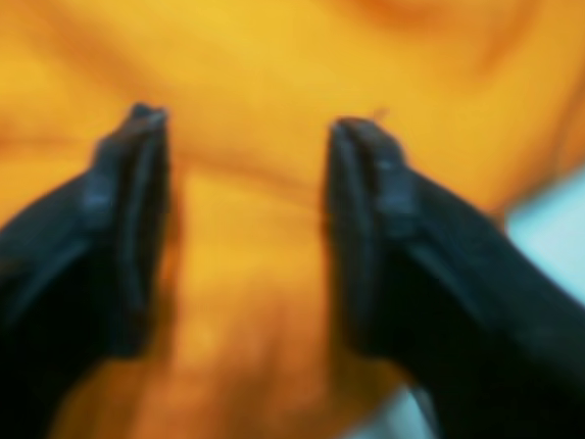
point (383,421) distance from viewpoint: 0.159 m.
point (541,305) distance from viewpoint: 0.067 m.
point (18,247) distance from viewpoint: 0.074 m.
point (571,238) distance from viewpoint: 0.189 m.
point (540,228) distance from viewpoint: 0.187 m.
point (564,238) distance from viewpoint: 0.188 m.
